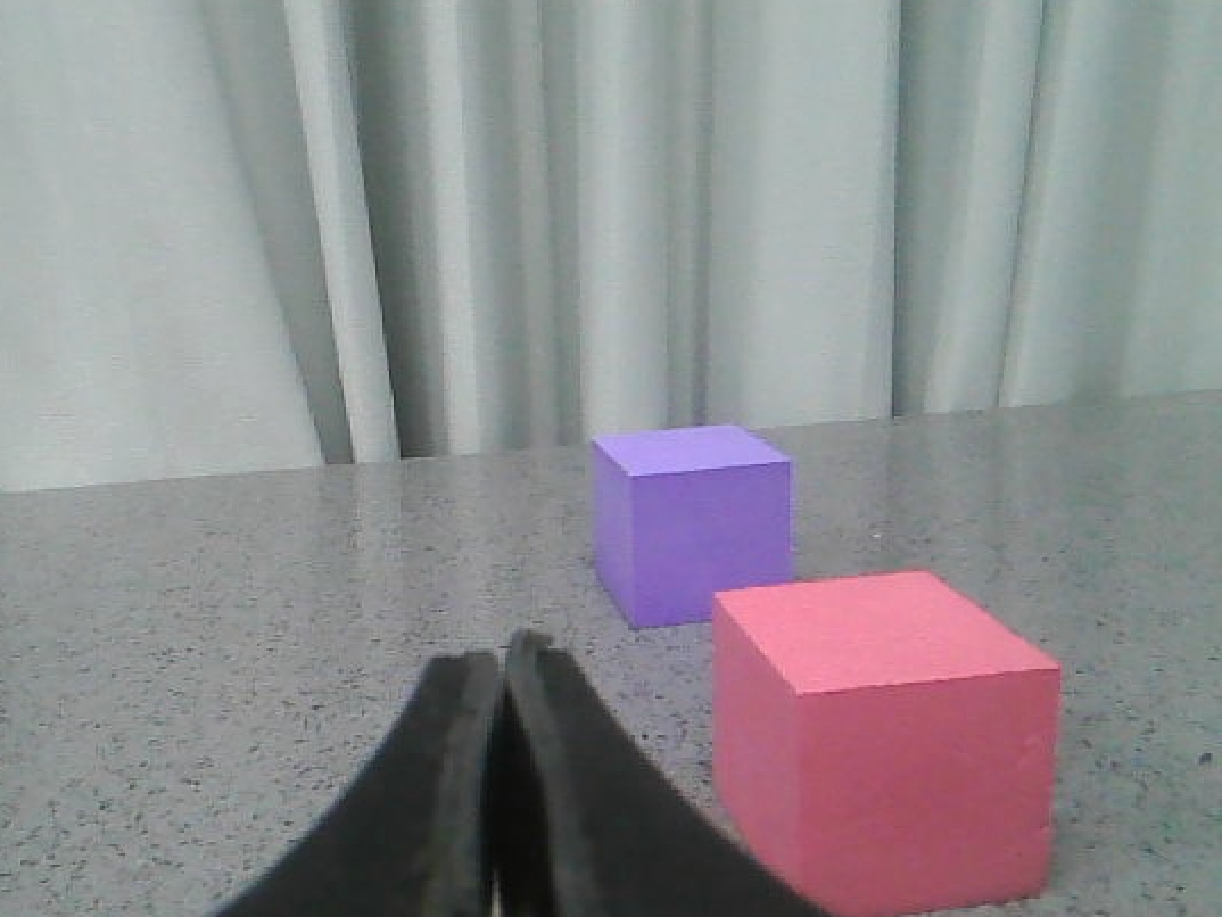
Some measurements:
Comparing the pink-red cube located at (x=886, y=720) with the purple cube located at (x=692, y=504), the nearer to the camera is the pink-red cube.
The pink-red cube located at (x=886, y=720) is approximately 82 mm in width.
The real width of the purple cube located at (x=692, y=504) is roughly 75 mm.
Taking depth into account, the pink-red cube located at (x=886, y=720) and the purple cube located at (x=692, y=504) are 166 mm apart.
